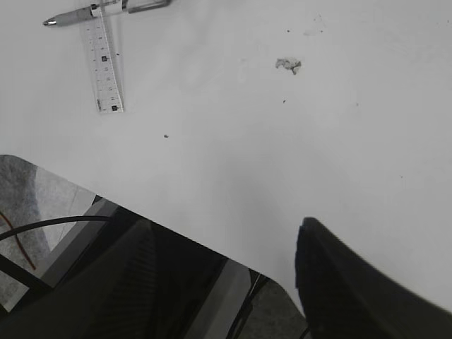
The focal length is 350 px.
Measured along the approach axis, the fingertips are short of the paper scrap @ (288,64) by 24 cm.
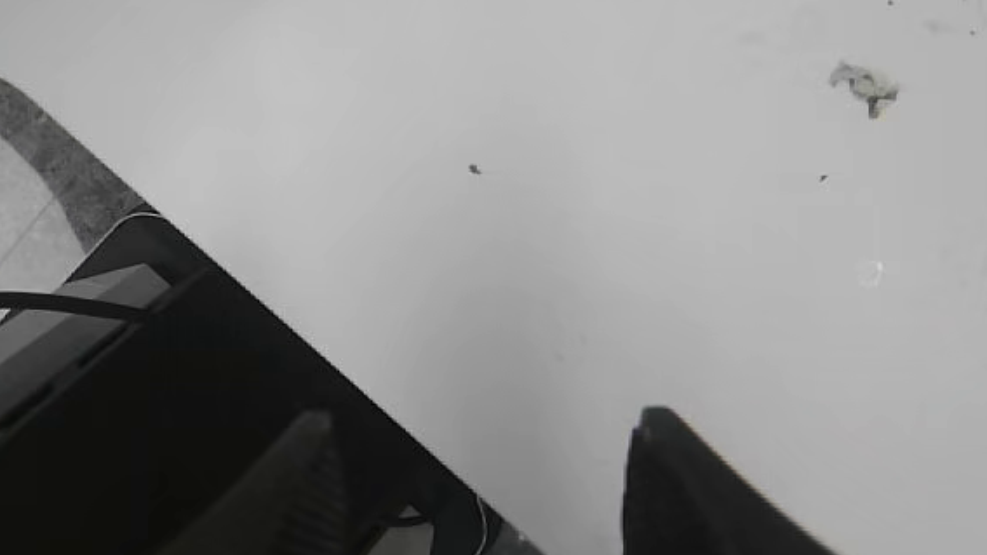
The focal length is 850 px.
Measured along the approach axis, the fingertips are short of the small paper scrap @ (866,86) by 20 cm.
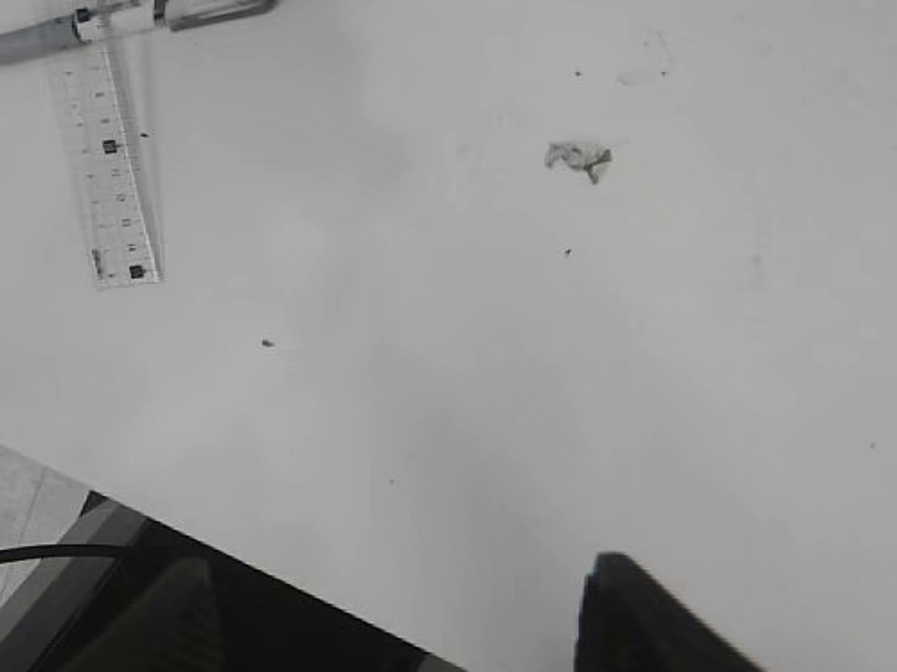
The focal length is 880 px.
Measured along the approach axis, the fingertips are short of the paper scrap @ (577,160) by 24 cm.
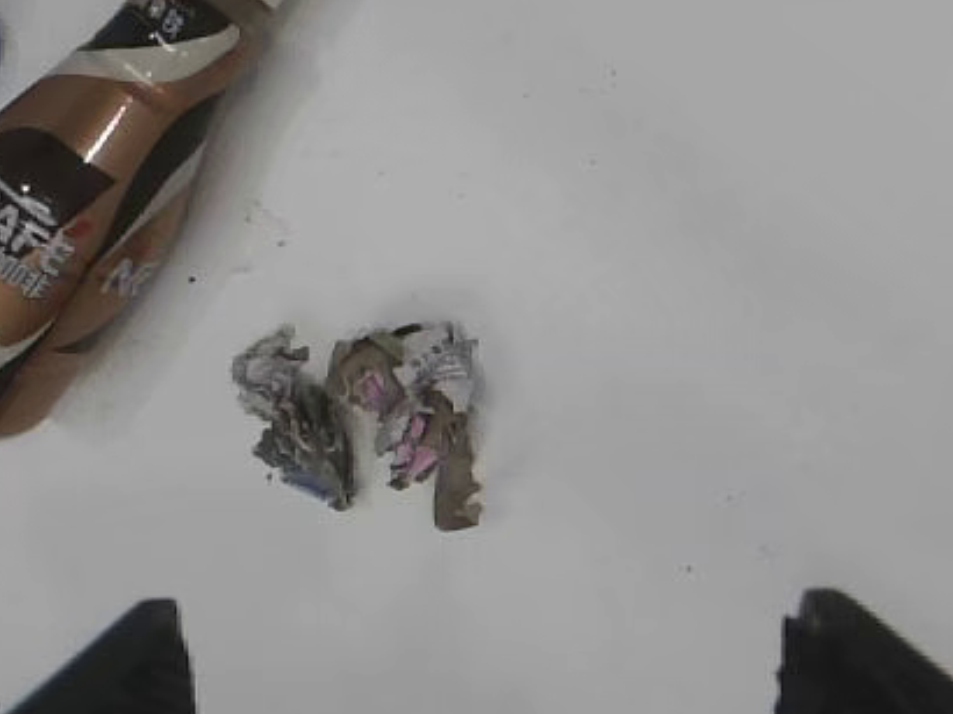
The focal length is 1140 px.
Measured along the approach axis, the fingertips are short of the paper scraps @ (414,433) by 19 cm.
